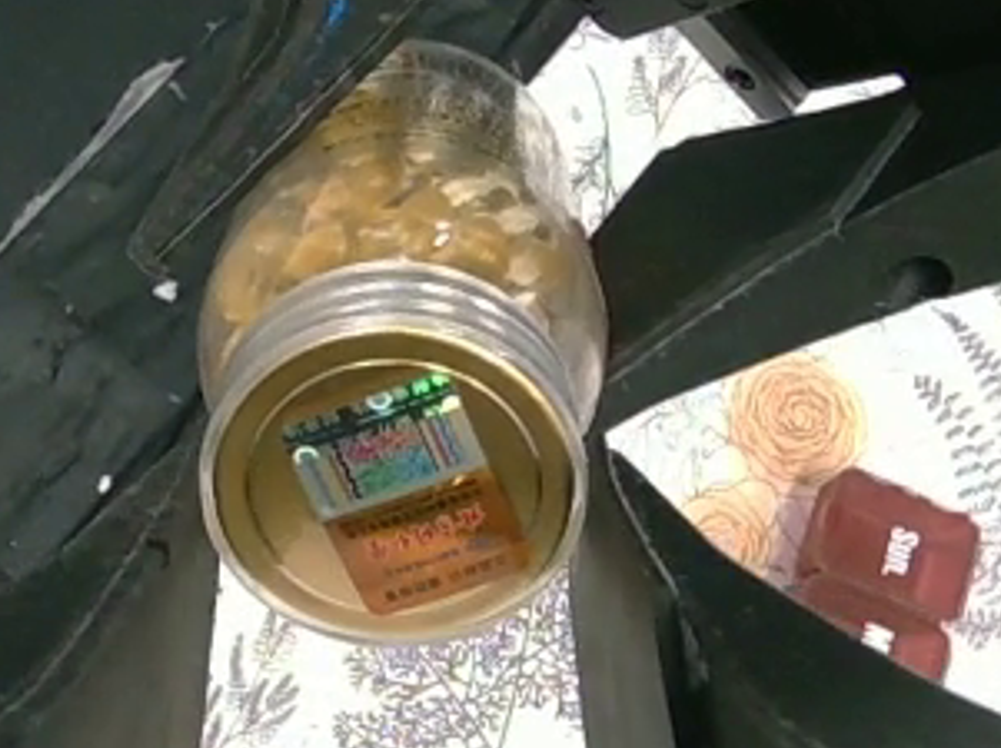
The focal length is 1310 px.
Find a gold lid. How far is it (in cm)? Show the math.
Location: (390, 483)
Edges: (204, 483), (576, 483)
Size in the image = 576 - 204 = 372 px
Real size ≈ 3.8 cm
Depth = focal length * real size / size in the image = 1310 * 3.8 / 372 = 13.4 cm
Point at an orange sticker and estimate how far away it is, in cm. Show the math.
Location: (433, 546)
Edges: (349, 574), (513, 517)
Size in the image = sqrt((513 - 349)^2 + (574 - 517)^2) = 174 px
Real size ≈ 1.8 cm
Depth = focal length * real size / size in the image = 1310 * 1.8 / 174 = 13.6 cm
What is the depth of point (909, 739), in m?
0.07
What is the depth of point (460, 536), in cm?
13.3
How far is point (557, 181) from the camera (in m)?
0.17
